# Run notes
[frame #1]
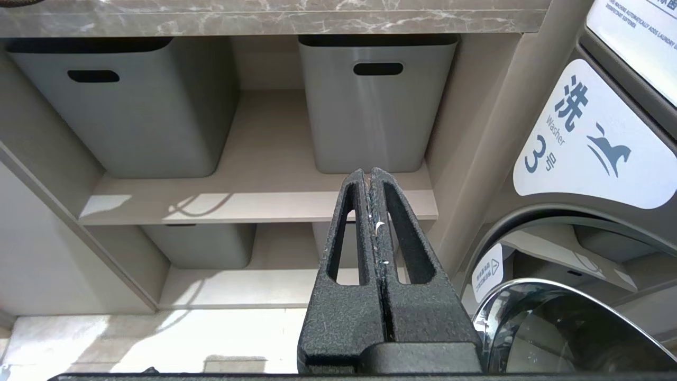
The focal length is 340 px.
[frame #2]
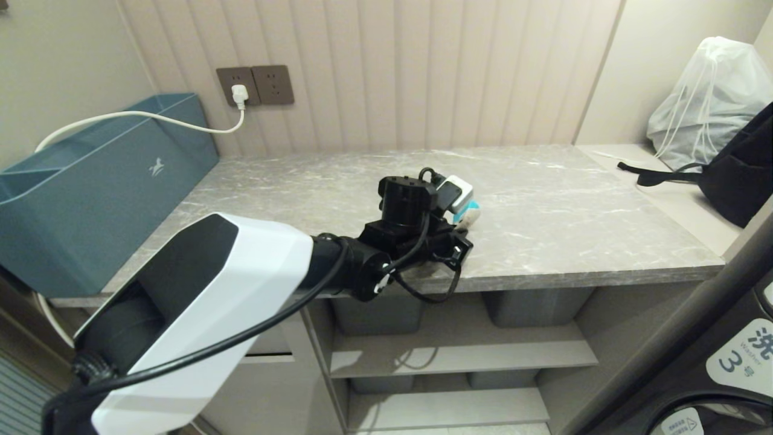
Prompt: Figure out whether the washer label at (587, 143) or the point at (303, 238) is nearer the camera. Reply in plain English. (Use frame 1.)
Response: The washer label at (587, 143) is nearer the lens.

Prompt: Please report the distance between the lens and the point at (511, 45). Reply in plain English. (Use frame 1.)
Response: 14.7 inches.

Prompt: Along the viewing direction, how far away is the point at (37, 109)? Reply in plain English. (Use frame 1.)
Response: Around 22.5 inches.

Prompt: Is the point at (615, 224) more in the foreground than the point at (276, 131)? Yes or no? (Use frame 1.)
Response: Yes

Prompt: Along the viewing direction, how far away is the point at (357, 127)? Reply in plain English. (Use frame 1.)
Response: I'd say 24.9 inches.

